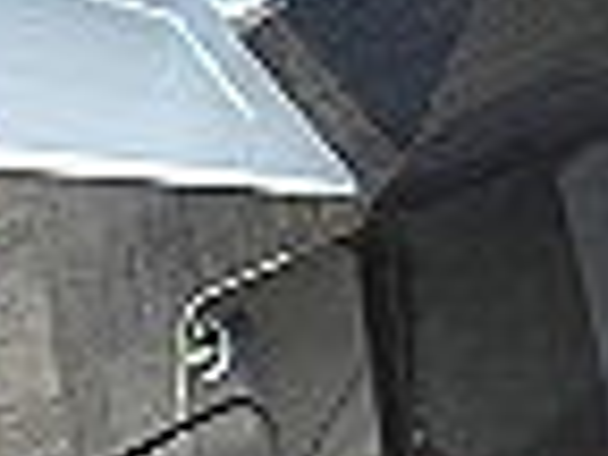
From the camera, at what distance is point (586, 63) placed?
773mm

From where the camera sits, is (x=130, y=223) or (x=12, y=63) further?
(x=130, y=223)

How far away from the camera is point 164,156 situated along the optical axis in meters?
0.69

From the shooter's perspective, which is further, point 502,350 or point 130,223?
point 130,223

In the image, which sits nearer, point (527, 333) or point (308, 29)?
point (527, 333)

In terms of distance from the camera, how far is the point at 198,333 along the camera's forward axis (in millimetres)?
737

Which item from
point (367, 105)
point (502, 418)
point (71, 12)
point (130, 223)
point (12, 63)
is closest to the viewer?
point (502, 418)

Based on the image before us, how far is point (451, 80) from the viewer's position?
88.2 cm

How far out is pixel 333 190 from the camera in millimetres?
873

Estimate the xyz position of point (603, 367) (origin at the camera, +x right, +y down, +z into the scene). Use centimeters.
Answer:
(20.4, 9.6, 48.4)

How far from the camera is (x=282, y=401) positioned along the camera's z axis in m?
0.68

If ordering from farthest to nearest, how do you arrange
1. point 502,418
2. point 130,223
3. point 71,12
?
point 130,223 > point 71,12 > point 502,418

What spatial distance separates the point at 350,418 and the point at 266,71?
1.973ft

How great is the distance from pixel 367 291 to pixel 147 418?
2.168 ft

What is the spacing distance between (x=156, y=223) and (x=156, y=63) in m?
0.39

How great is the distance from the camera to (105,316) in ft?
4.08

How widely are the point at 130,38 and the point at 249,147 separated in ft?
0.60

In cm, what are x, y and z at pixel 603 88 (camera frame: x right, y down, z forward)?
(32.6, -15.2, 76.0)

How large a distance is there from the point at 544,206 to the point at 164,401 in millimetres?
760

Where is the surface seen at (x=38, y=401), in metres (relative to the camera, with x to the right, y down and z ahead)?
(-0.436, 0.287, 1.348)

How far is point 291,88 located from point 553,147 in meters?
0.40

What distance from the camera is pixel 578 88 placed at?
77.9cm

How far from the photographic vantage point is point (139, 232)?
119.7 cm
